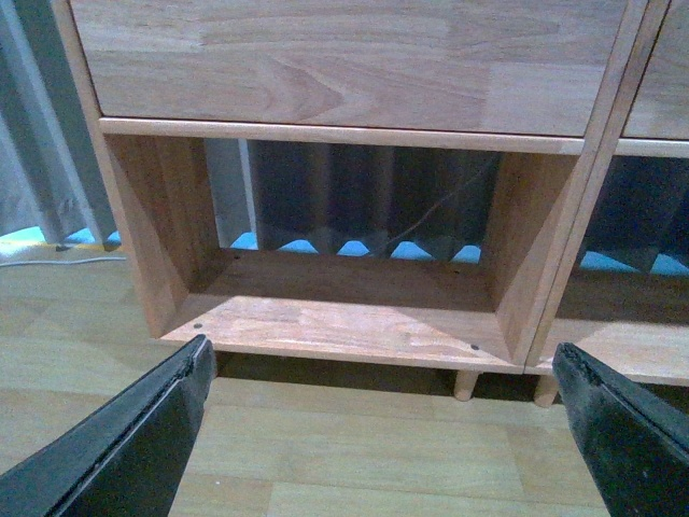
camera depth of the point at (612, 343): 0.668m.
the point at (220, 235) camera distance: 0.931m.
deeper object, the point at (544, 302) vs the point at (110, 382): The point at (110, 382).
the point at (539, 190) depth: 0.562m.
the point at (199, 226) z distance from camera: 0.797m.
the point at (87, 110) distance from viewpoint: 0.486m.
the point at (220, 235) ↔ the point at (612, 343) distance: 0.761m.
